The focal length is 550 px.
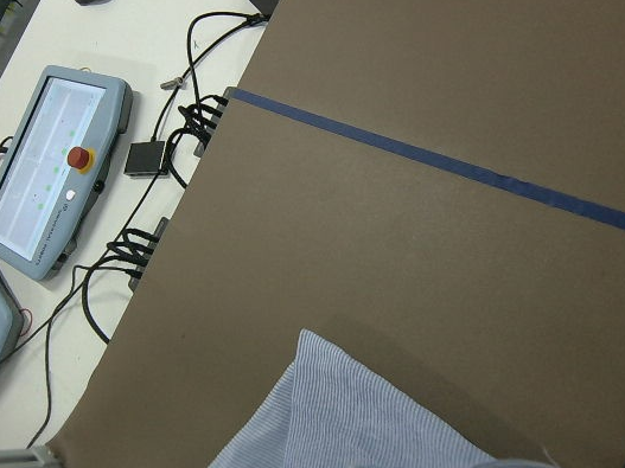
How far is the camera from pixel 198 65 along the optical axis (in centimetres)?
72.3

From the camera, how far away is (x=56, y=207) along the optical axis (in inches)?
29.26

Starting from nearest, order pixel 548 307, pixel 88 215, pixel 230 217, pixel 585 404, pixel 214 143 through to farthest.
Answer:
pixel 585 404
pixel 548 307
pixel 230 217
pixel 214 143
pixel 88 215

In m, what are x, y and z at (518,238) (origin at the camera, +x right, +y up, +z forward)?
(0.131, -0.003, 0.352)

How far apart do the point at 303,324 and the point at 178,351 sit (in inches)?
4.91

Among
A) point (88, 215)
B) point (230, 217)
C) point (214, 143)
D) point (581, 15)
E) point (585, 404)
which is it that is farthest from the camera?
point (88, 215)

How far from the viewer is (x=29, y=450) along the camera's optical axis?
1.586ft

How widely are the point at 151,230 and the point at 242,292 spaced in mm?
272

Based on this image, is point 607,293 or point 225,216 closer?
point 607,293

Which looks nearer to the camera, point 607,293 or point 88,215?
point 607,293

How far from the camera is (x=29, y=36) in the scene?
3.241 feet

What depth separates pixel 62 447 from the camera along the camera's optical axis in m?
0.500

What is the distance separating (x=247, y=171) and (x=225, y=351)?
15.7cm

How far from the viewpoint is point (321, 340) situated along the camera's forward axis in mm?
390

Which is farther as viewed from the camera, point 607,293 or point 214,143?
point 214,143

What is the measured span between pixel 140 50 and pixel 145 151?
189 mm

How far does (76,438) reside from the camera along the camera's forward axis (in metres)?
0.498

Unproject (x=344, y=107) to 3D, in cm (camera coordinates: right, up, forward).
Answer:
(2.6, 10.5, 45.0)

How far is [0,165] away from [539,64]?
85.1cm

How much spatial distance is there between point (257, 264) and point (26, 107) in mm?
609

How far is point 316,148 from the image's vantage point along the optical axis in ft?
1.489

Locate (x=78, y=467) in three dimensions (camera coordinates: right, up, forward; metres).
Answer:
(-0.208, -0.208, 0.488)

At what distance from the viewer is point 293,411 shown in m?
0.394
